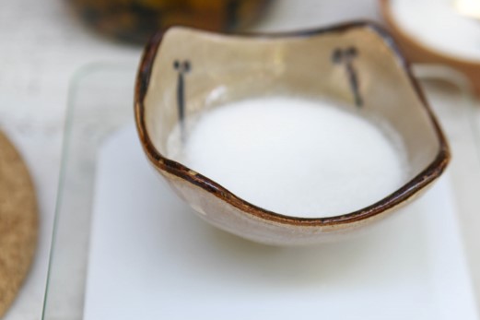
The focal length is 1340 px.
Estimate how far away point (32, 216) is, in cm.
50.0
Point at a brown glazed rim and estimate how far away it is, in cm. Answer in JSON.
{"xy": [262, 211], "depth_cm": 41.6}
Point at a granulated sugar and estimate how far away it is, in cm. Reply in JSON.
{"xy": [293, 154], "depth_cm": 46.9}
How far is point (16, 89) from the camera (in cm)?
57.7
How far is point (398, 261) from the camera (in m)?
0.47
